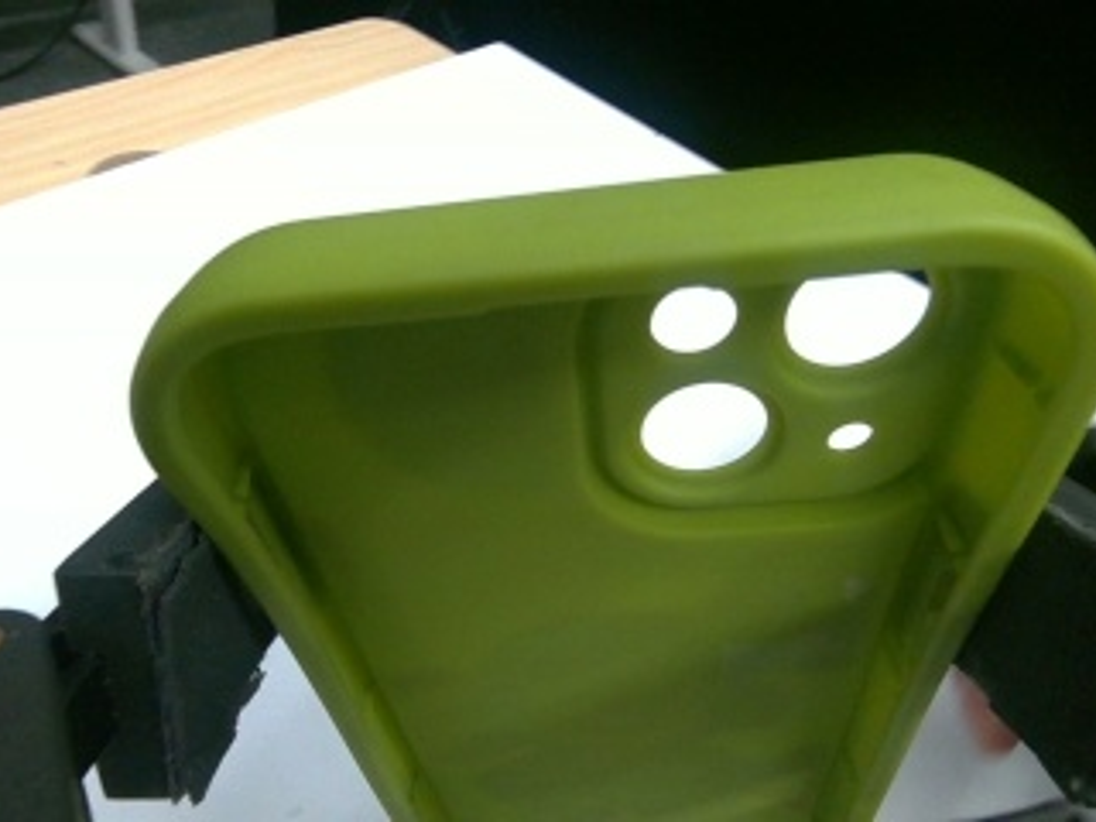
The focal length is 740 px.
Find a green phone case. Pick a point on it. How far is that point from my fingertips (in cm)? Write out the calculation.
Where the fingertips would meet: pixel (598, 453), depth ≈ 11.2 cm
Green phone case: pixel (628, 566), depth ≈ 8.1 cm
Forward = object depth − fingertip depth = 8.1 − 11.2 = -3.1 cm
Right of the fingertips ≈ 0.0 cm
Down from the fingertips ≈ 1.1 cm
Straight-line distance = √(forward² + right² + down²) = √((-3.1)² + 0.0² + 1.1²) = 3.3 cm
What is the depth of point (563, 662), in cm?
9.1
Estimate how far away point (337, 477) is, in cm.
7.2
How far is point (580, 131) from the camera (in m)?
0.436
